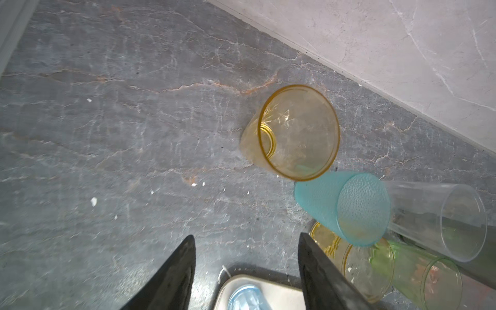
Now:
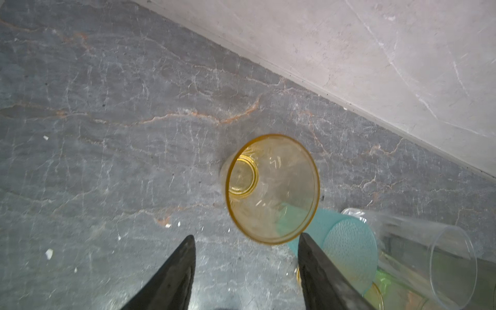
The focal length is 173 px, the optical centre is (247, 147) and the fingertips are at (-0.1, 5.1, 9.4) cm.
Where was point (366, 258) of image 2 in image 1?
[379, 214]
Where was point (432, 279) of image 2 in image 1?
[442, 233]
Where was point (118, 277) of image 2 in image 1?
[151, 226]
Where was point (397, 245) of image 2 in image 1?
[410, 212]
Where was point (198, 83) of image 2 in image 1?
[220, 55]
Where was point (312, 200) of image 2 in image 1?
[328, 156]
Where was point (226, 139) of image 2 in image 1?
[246, 109]
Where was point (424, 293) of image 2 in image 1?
[434, 249]
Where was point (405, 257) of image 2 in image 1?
[416, 220]
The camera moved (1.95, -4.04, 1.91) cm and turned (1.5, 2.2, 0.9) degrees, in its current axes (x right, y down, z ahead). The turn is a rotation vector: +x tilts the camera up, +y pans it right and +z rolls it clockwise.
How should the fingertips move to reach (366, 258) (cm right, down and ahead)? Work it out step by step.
Match in image 1: (379, 214)
Lens distortion: small
With the camera's turn undone = (379, 214) rotated by (-1.5, -2.2, -0.9) degrees = (371, 215)
Disparity in y = 215 − 258 = -43 px
Pixels from centre = 215 − 147 = 68 px
Depth = (focal length × move down − pixels from centre × move ahead) / disparity = (173 × (-4.04) − 68 × 1.91) / (-43) = (-698.92 − 129.88) / (-43) = -828.8 / (-43) = 19.3 cm
Right of the camera ≈ 13.2 cm
Down from the camera ≈ 11.6 cm
From the fingertips = (right, down, depth) − fingertips = (13.2, 11.6, 19.3) − (-0.1, 5.1, 9.4) = (13.3, 6.5, 9.9) cm
Between the fingers? no
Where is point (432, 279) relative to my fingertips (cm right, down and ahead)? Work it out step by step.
Match in image 1: (442, 233)
Lens distortion: small
With the camera's turn undone = (442, 233) rotated by (-1.5, -2.2, -0.9) degrees = (431, 232)
Disparity in y = 232 − 279 = -47 px
Pixels from centre = 232 − 147 = 85 px
Depth = (focal length × move down − pixels from centre × move ahead) / disparity = (173 × (-4.04) − 85 × 1.91) / (-47) = (-698.92 − 162.35) / (-47) = -861.27 / (-47) = 18.3 cm
Right of the camera ≈ 19.5 cm
Down from the camera ≈ 13.1 cm
From the fingertips = (right, down, depth) − fingertips = (19.5, 13.1, 18.3) − (-0.1, 5.1, 9.4) = (19.6, 8.0, 8.9) cm
Between the fingers? no
